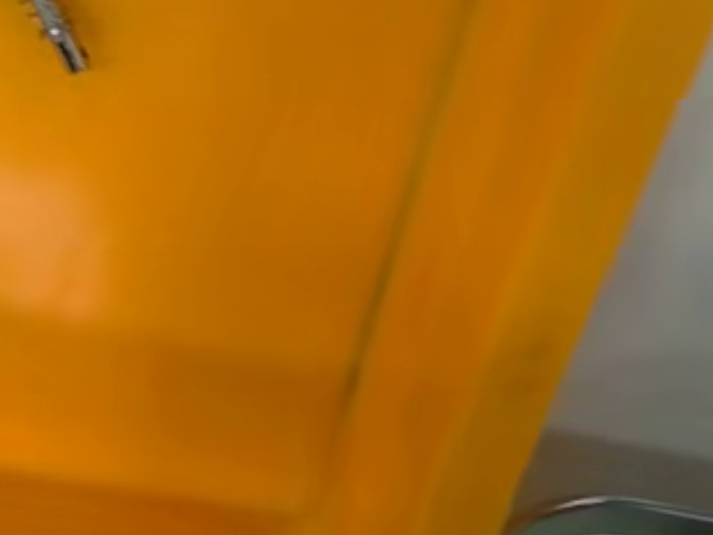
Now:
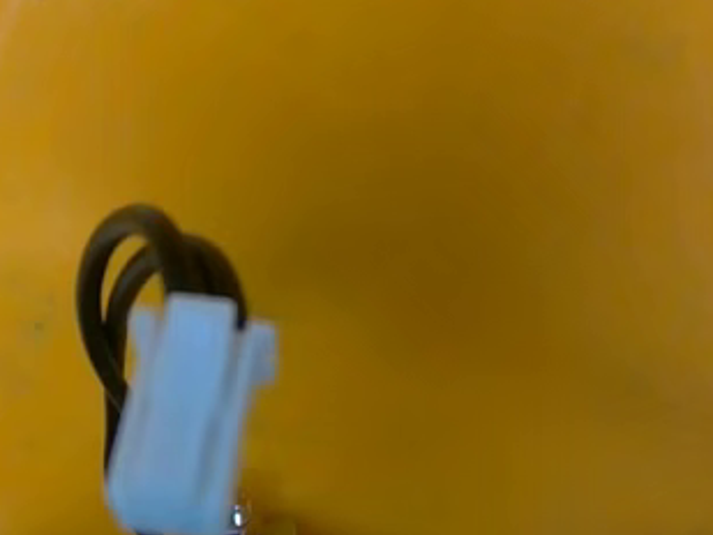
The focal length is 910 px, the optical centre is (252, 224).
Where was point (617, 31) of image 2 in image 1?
out of view
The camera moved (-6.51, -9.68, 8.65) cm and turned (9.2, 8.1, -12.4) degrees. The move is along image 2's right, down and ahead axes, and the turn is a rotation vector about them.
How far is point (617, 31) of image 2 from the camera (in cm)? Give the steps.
In image 1: out of view, so can't triangulate
Estimated depth: about 8.8 cm
